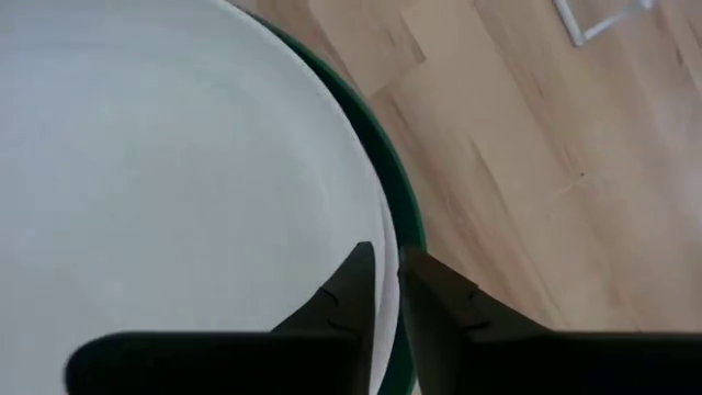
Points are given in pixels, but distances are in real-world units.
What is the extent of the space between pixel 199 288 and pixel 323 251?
0.213 feet

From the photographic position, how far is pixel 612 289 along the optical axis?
0.243m

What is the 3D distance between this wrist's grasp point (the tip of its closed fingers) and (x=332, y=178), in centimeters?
5.0

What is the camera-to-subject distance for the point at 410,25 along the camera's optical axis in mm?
198

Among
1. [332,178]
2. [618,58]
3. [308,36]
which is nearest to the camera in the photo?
[332,178]

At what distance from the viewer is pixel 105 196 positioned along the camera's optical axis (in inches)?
6.36

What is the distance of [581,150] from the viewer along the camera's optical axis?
9.10 inches

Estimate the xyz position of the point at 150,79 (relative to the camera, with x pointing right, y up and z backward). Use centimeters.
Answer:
(-8.7, 5.0, -14.9)

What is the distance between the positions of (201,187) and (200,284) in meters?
0.047

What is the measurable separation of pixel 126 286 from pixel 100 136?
70 millimetres

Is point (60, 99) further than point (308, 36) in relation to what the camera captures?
No

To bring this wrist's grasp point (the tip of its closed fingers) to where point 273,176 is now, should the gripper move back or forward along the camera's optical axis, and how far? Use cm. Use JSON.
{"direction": "forward", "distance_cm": 5.2}

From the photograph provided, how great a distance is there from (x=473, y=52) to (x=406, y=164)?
79 millimetres

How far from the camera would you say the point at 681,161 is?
0.831 feet

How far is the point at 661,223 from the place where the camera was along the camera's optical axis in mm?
252

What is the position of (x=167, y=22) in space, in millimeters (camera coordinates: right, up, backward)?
(-72, 66, -133)

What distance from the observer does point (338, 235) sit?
0.152 m

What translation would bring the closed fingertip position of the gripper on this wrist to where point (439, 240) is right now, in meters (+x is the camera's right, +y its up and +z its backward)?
(0.038, -0.007, -0.099)

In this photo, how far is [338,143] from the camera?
14.0 centimetres

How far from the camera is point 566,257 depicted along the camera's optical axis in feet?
0.761

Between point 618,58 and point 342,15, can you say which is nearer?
point 342,15

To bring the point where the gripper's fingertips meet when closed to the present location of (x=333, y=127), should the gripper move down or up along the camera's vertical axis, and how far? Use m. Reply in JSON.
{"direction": "up", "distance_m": 0.046}

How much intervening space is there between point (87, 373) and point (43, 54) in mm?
161

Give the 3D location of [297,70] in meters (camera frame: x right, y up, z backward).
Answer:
(-0.022, 0.049, -0.136)

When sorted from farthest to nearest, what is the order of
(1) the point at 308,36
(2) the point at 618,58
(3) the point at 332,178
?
(2) the point at 618,58, (1) the point at 308,36, (3) the point at 332,178
